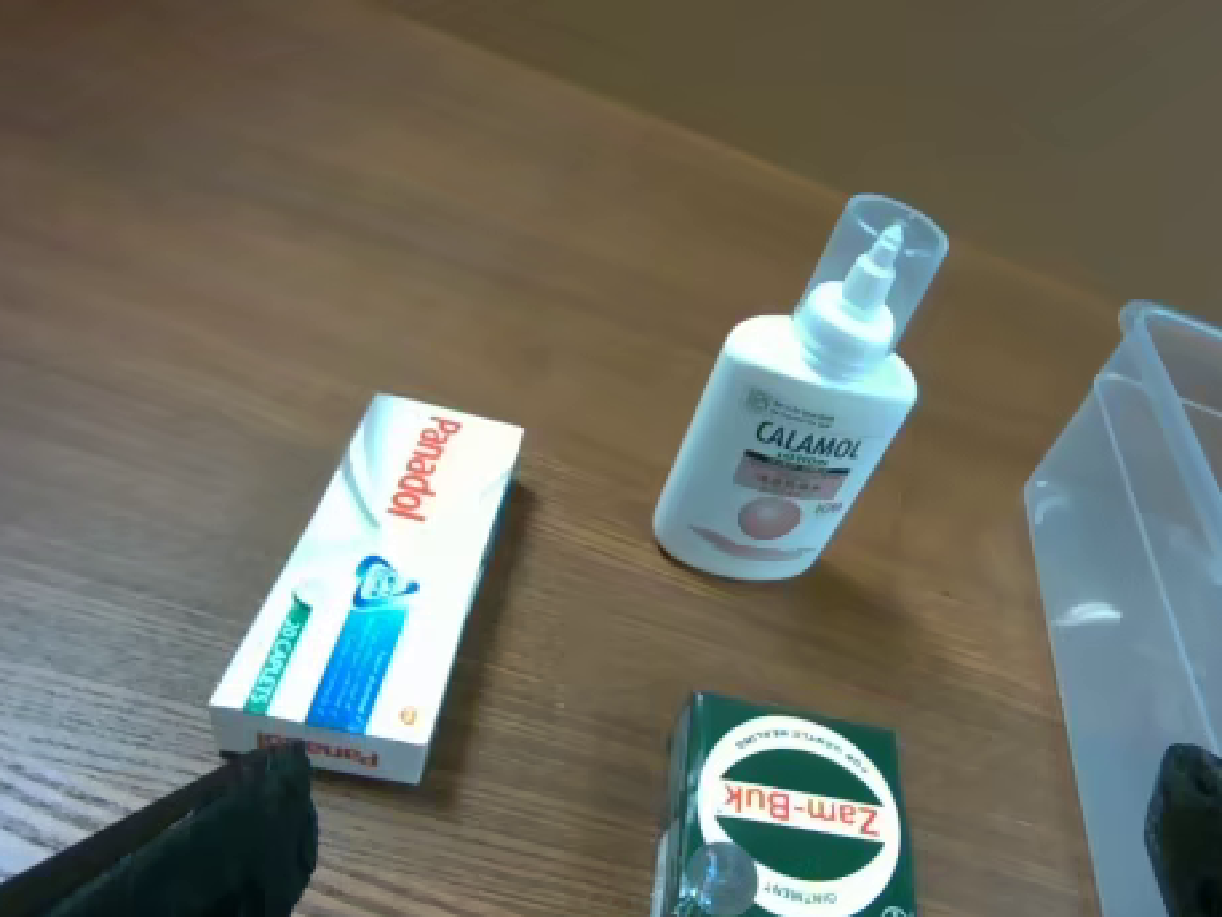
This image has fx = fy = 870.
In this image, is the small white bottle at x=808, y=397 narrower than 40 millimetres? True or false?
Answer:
False.
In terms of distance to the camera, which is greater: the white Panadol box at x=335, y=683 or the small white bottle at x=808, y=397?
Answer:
Looks like the small white bottle.
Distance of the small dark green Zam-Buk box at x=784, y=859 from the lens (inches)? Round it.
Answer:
Roughly 9 inches.
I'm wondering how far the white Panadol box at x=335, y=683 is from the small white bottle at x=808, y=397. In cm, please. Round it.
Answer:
Approximately 15 centimetres.
